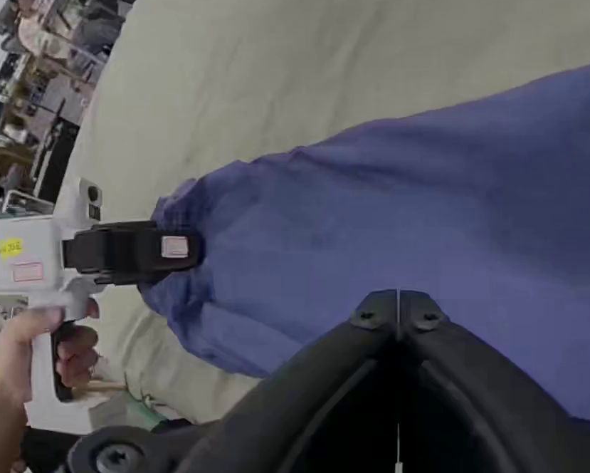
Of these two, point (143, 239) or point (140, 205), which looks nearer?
point (143, 239)

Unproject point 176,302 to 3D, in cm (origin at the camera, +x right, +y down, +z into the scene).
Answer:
(-10.7, 6.2, 36.1)

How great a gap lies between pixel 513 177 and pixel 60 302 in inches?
15.07

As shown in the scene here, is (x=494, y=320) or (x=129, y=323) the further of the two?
(x=129, y=323)

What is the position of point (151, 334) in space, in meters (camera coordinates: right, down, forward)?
(-0.159, 0.114, 0.439)

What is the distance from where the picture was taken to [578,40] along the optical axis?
0.171m

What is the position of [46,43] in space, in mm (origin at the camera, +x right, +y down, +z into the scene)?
(-1656, -1044, 2117)

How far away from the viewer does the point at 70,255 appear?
13.51 inches

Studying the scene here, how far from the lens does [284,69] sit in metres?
0.371

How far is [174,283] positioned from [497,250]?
28.1 centimetres

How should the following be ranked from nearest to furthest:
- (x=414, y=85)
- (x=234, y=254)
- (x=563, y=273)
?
(x=563, y=273) < (x=414, y=85) < (x=234, y=254)

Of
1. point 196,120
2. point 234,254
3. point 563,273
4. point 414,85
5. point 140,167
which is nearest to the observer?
point 563,273

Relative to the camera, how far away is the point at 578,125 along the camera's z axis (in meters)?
0.157

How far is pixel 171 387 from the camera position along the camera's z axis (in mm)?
393

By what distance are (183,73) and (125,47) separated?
51.9cm

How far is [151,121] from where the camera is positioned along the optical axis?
59.0 cm

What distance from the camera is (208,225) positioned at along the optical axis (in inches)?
14.30

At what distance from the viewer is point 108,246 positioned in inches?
13.59

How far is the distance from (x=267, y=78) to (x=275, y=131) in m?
0.072

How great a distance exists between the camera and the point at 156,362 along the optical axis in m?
0.422

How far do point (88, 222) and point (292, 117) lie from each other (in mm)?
220

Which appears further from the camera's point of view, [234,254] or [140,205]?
[140,205]

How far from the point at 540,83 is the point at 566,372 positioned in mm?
148
